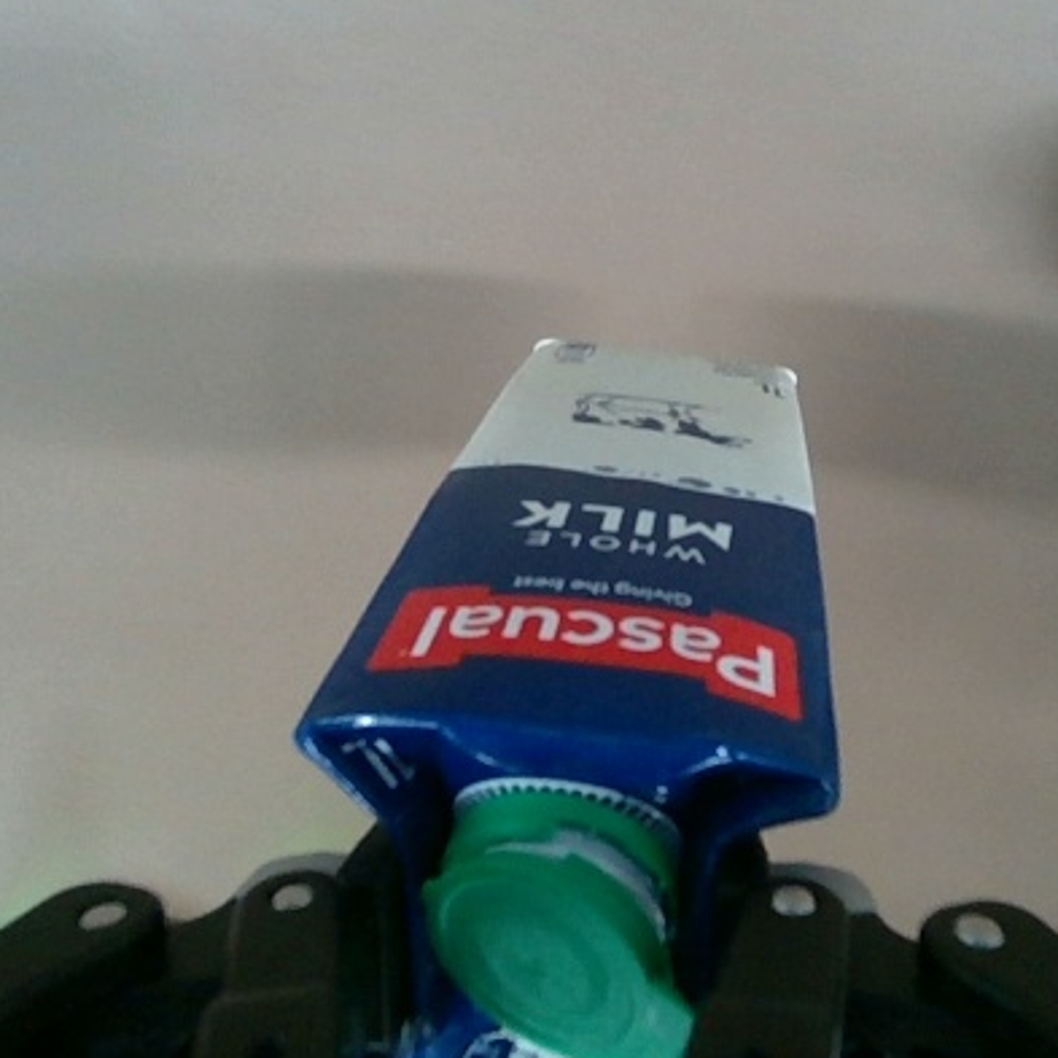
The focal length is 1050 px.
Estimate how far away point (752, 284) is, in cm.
46.1
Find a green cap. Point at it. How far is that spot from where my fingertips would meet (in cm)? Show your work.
Where the fingertips would meet: at (578, 850), depth ≈ 16.4 cm
Green cap: at (547, 900), depth ≈ 11.2 cm
Forward = object depth - fingertip depth = 11.2 - 16.4 = -5.2 cm
Right of the fingertips ≈ 0.0 cm
Down from the fingertips ≈ -1.4 cm
Total distance = √(forward² + right² + down²) = √((-5.2)² + 0.0² + (-1.4)²) = 5.4 cm
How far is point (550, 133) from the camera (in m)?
0.438
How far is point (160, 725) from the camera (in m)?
0.573
